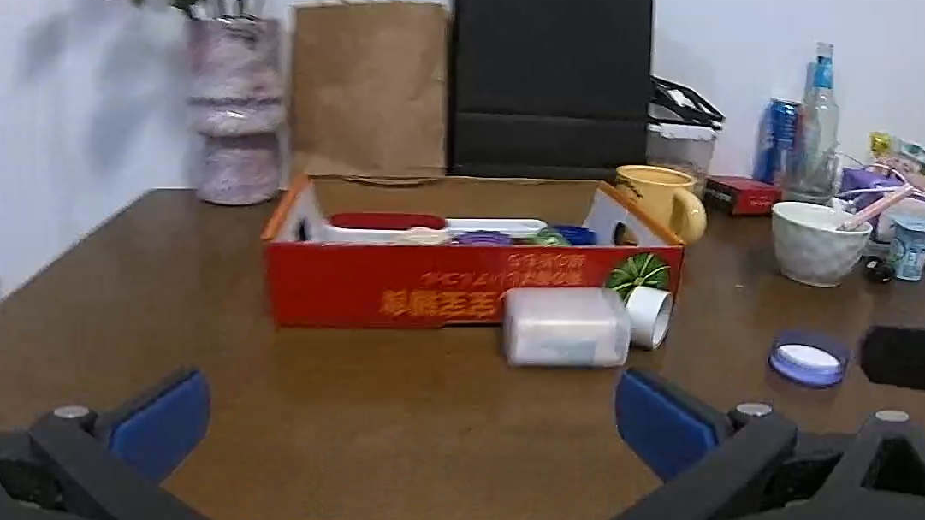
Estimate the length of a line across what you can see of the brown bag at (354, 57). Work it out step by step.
Physical size ~ 20.6 cm
Endpoints: (292, 56), (447, 60)
Apparent size = sqrt((447 - 292)**2 + (60 - 56)**2) = 155 px
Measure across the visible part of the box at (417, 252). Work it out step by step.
Physical size ~ 32.3 cm
Endpoints: (264, 252), (683, 252)
Apparent size = 683 - 264 = 419 px
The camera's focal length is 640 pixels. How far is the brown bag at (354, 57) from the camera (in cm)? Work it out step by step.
Distance = focal length * physical size / apparent size = 640 * 20.6 / 155 = 85.1 cm
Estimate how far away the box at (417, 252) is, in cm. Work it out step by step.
Distance = focal length * physical size / apparent size = 640 * 32.3 / 419 = 49.3 cm
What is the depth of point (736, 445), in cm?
8.1
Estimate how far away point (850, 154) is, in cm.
90.5
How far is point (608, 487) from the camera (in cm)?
30.8
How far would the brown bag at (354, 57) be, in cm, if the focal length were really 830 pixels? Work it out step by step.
Distance = focal length * physical size / apparent size = 830 * 20.6 / 155 = 110.3 cm
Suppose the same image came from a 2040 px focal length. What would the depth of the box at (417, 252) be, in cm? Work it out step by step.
Distance = focal length * physical size / apparent size = 2040 * 32.3 / 419 = 157.3 cm
